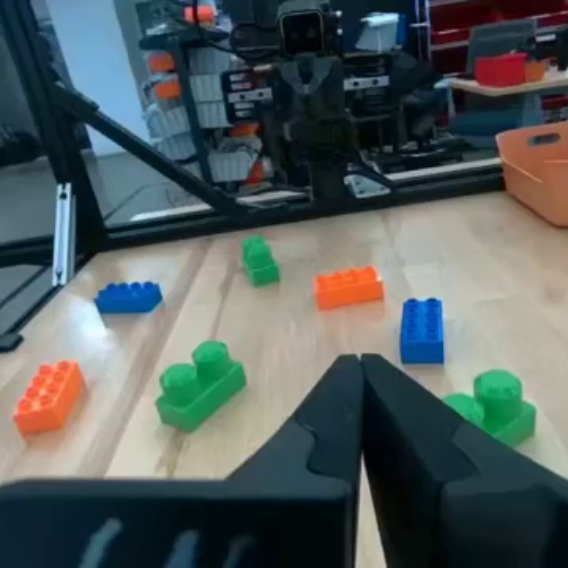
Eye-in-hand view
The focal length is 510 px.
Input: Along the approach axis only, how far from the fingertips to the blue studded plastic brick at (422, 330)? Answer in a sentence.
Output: The remaining forward travel before the fingers are even with the blue studded plastic brick at (422, 330) is 0.253 m.
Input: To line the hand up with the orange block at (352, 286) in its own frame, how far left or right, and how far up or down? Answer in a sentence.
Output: The alignment correction needed for the orange block at (352, 286) in the gripper's frame is 0.031 m right and 0.110 m down.
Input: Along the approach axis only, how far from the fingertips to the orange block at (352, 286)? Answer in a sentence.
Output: The remaining forward travel before the fingers are even with the orange block at (352, 286) is 0.350 m.
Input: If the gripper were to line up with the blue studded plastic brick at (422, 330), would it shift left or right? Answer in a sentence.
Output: Relative to the end effector, the blue studded plastic brick at (422, 330) falls on the right.
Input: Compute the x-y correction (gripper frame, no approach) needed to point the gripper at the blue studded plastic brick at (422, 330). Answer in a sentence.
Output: Aligning the claw with the blue studded plastic brick at (422, 330) in the gripper's frame takes 0.075 m right and 0.110 m down.
